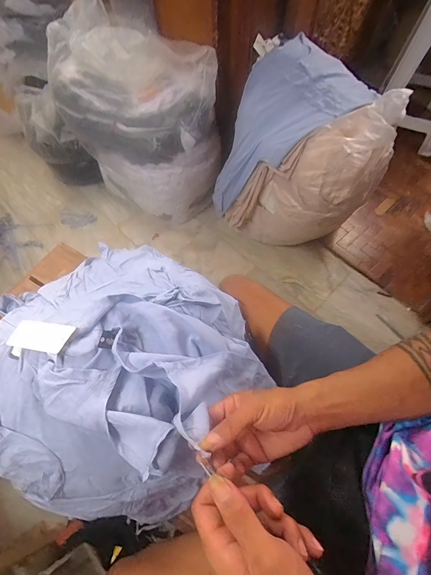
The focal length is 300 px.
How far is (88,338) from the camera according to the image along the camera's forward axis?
44.4 centimetres

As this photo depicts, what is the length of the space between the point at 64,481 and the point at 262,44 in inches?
48.86

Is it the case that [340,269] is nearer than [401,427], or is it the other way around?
[401,427]

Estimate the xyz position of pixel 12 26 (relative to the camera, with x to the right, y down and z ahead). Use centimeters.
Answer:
(-85.8, -110.4, 127.3)

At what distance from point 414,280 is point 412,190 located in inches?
20.59

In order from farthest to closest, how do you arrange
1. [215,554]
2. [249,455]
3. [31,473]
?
[31,473] → [249,455] → [215,554]

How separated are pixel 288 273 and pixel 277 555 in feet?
3.605

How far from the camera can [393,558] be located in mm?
289

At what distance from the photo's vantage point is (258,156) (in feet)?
3.256

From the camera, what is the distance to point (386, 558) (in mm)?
292

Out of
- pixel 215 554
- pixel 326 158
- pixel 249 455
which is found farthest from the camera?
pixel 326 158

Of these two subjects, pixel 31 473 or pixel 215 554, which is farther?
pixel 31 473

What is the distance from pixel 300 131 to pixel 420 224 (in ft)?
2.843

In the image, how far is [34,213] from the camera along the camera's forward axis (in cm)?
143.2

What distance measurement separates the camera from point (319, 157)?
90.4cm

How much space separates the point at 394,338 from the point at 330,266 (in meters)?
0.363

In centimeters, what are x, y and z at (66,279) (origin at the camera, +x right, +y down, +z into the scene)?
(-28.6, -1.6, 57.7)

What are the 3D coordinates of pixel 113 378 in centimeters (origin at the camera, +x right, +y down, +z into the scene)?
(-14.1, 12.6, 41.5)

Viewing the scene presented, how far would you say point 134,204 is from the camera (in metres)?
1.393

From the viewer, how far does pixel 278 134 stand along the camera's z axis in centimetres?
94.2

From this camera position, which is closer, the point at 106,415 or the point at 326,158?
the point at 106,415

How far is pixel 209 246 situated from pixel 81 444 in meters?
0.998

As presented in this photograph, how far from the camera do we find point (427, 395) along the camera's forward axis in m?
0.352
